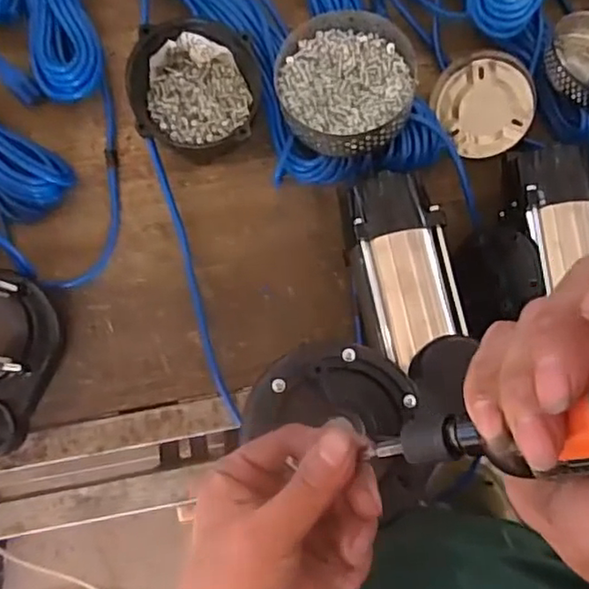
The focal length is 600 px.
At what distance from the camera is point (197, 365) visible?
0.625 m

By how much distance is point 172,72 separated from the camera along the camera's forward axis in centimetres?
65.5

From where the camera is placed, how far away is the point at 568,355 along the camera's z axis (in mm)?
166

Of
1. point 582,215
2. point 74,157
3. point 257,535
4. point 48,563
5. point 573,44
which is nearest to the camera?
point 257,535

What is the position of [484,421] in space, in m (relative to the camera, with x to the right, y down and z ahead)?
(0.063, 0.042, 0.192)

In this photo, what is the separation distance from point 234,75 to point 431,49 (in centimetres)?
21.8

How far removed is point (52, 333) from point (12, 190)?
16.2cm

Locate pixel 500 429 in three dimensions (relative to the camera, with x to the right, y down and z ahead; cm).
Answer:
(6.7, 4.4, 18.8)

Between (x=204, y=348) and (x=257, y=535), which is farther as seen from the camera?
(x=204, y=348)

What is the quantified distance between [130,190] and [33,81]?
148 millimetres

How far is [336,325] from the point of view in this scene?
2.040ft

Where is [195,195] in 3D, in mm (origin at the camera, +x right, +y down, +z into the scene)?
(-102, -105, 659)

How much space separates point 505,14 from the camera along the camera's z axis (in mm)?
593

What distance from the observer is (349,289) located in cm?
62.3

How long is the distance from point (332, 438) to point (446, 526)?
160 millimetres

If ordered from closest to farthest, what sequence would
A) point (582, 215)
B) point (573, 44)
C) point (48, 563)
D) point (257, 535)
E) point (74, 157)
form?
point (257, 535), point (582, 215), point (573, 44), point (74, 157), point (48, 563)

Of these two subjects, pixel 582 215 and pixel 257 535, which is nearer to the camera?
pixel 257 535

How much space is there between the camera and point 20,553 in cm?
140.2

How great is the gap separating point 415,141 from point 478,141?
0.109m

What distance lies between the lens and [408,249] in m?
0.562

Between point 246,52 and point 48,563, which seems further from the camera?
point 48,563

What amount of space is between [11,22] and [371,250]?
0.473 metres

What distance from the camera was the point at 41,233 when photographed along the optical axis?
0.665m
